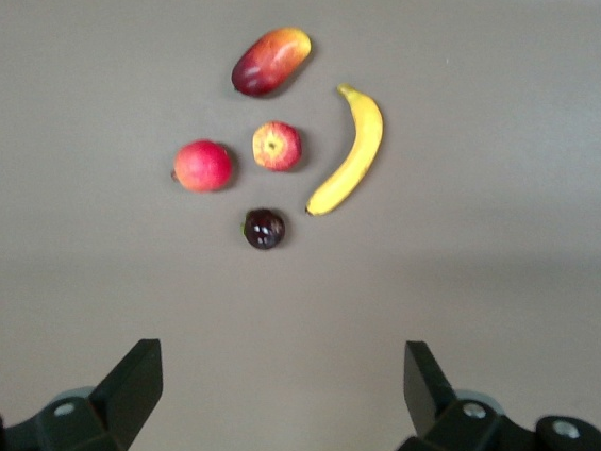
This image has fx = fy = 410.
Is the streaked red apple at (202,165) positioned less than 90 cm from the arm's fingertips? yes
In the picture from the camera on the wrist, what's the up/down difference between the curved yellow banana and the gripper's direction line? up 7.0 cm
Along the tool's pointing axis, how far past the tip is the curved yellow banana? 41.4 cm
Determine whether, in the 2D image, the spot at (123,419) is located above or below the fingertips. below
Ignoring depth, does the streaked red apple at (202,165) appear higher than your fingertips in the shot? yes
